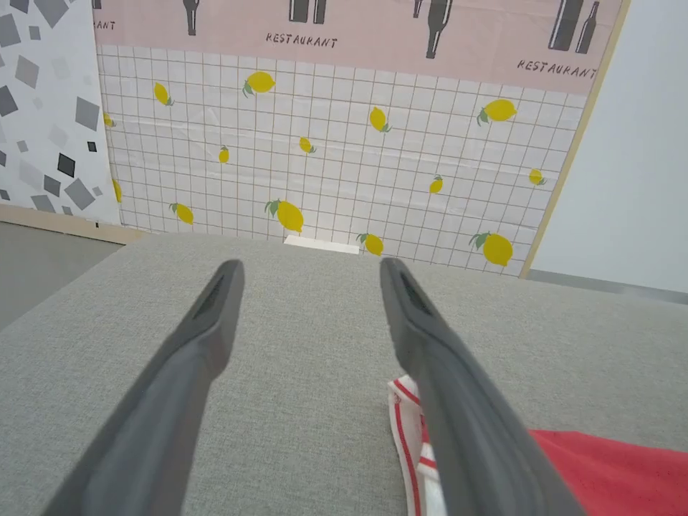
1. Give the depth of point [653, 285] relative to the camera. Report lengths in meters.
1.233 m
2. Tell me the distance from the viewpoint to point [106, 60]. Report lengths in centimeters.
85.0 cm
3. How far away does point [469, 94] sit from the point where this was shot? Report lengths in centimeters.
85.5 cm
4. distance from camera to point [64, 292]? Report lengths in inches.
14.3 in
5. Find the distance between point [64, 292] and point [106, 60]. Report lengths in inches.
32.6 in
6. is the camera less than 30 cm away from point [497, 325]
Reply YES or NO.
NO
